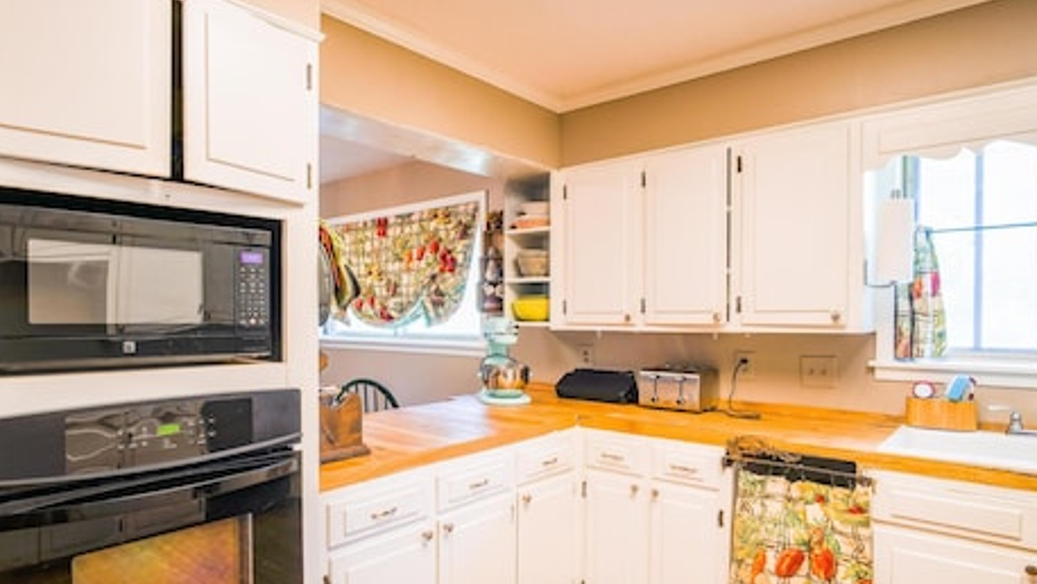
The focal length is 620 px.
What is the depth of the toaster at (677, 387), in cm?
285.5
